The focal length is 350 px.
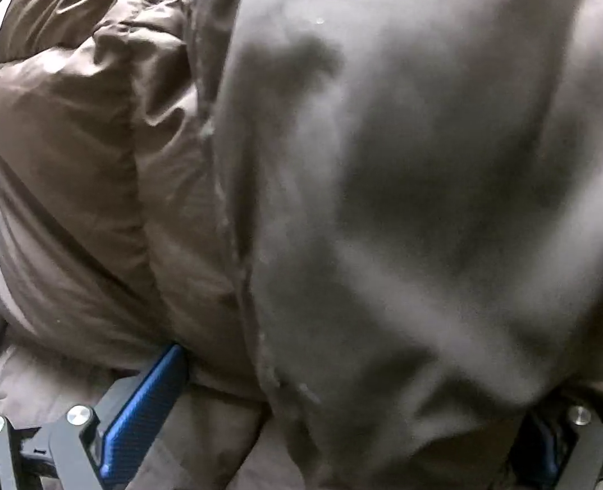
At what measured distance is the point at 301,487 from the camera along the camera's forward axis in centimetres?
13.0

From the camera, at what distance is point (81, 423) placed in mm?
68

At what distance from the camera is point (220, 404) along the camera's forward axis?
144 mm

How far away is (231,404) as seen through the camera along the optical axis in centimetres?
14.4

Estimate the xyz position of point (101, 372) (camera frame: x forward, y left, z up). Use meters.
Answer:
(0.151, 0.106, -0.066)

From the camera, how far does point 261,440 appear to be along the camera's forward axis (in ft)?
0.470

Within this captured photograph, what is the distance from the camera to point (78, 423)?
0.067 meters

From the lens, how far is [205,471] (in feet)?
0.455

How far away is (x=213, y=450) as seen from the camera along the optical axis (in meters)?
0.141

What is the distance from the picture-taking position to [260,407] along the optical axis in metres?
0.144
